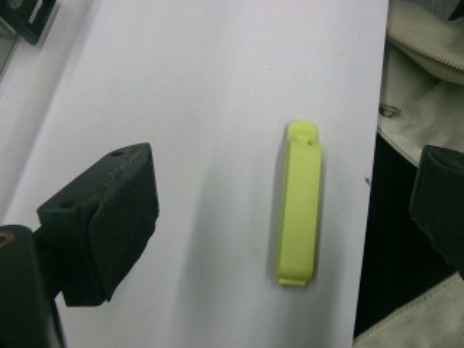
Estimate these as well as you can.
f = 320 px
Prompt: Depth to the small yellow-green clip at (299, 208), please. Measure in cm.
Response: 12.4

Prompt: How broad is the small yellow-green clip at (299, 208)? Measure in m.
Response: 0.015

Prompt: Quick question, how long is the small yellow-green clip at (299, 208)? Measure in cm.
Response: 6.8

